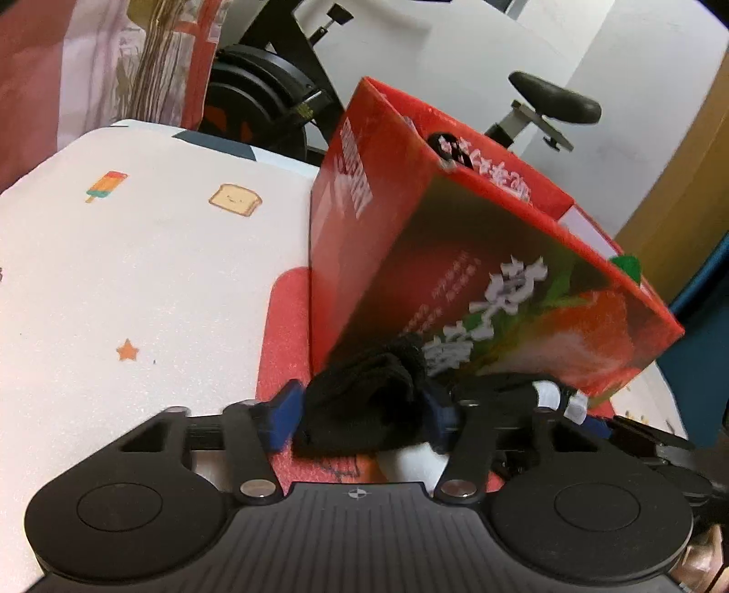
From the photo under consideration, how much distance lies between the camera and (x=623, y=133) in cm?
58.2

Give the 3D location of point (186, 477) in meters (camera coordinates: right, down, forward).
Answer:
(-0.036, 0.036, 0.059)

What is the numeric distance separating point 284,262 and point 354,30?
90.6cm

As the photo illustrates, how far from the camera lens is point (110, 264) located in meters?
0.169

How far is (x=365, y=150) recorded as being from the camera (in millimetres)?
184

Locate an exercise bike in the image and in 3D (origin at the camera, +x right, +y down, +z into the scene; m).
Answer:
(283, 105), at (-0.163, -0.435, 0.631)

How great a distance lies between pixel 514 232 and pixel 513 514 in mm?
103

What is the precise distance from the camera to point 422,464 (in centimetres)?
17.3

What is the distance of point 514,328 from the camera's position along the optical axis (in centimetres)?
16.3

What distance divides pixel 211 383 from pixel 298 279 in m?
0.103

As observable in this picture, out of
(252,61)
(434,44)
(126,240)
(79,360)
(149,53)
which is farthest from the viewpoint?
(434,44)

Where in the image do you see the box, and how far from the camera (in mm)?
(456, 256), 127 mm

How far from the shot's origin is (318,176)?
12.43 inches

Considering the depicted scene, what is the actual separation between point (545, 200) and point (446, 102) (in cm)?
72.7

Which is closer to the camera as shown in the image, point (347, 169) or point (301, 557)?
point (301, 557)

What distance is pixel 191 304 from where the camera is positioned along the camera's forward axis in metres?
0.180

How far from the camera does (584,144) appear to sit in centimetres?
72.4

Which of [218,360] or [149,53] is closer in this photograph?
[218,360]

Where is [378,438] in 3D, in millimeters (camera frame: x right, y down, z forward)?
(9, 58, 145)
